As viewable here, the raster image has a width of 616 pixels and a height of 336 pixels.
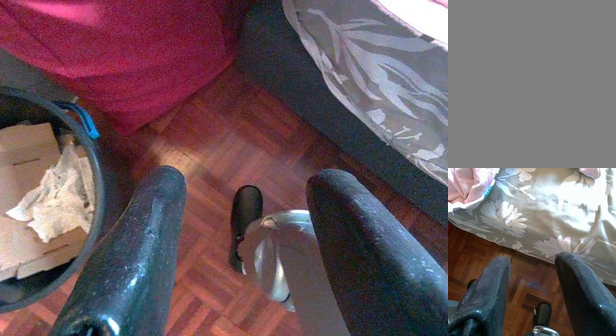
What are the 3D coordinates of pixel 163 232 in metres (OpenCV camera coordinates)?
(-0.014, 0.016, 0.068)

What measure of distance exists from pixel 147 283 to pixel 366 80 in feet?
1.29

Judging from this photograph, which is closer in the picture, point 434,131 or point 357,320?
point 357,320

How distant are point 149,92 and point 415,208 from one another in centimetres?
65.8

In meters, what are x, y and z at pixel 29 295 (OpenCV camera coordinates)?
(-0.261, 0.174, 0.382)

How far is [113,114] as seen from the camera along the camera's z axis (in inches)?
20.95

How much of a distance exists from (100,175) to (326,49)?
339mm

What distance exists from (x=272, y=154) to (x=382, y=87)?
32.4cm

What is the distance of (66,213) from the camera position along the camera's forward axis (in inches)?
19.87

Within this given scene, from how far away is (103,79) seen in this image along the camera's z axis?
41.3 cm

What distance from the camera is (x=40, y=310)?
63.7 cm

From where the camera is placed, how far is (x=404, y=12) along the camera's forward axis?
0.24m

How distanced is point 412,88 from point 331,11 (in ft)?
0.45

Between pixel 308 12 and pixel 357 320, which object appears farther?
pixel 308 12

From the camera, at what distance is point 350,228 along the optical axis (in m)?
0.07

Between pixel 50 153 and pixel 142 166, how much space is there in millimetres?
201

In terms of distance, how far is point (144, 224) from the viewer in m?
0.07

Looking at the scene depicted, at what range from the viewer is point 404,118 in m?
0.38

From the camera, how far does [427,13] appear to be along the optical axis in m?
0.24

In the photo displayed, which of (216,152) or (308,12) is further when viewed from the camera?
(216,152)

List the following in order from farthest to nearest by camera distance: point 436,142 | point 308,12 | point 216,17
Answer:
point 216,17 > point 436,142 > point 308,12

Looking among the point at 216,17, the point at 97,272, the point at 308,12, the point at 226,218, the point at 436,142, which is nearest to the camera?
the point at 97,272

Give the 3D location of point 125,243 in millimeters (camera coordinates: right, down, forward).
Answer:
(-21, 16, 61)
